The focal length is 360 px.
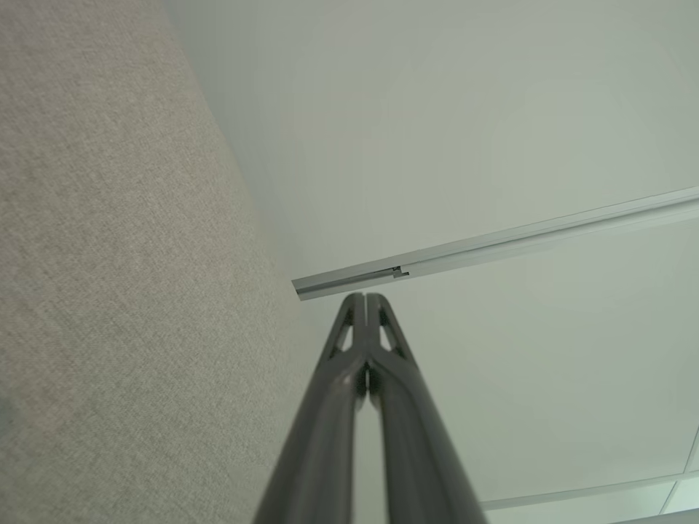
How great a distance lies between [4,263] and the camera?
0.145 metres

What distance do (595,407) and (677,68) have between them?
0.809 metres

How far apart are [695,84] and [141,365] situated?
83.5 centimetres

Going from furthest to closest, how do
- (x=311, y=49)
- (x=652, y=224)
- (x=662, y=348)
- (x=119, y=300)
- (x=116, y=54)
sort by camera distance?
(x=662, y=348), (x=652, y=224), (x=311, y=49), (x=116, y=54), (x=119, y=300)

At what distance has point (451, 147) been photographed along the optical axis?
64.2 cm

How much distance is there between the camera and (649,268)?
0.701 m

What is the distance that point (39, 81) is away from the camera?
0.600ft

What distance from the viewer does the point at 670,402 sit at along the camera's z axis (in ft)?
2.872

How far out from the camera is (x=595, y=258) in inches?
28.33

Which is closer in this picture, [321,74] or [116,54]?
[116,54]

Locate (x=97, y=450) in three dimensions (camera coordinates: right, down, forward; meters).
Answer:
(-0.113, 0.085, 0.160)

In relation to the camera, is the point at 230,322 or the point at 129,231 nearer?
the point at 129,231

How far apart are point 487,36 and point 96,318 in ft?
2.077

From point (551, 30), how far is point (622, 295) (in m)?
0.571

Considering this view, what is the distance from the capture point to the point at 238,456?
25.0 centimetres

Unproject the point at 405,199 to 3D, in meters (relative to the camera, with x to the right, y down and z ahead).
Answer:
(0.111, -0.123, 0.702)

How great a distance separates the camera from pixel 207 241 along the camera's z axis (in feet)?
0.948

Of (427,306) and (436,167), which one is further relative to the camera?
(427,306)

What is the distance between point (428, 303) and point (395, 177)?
0.305 meters

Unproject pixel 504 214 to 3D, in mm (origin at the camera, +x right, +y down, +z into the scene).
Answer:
(307, -95, 694)

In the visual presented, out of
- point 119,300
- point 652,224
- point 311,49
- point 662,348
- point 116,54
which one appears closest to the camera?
point 119,300

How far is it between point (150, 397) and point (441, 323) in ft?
2.389

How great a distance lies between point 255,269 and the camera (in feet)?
1.197
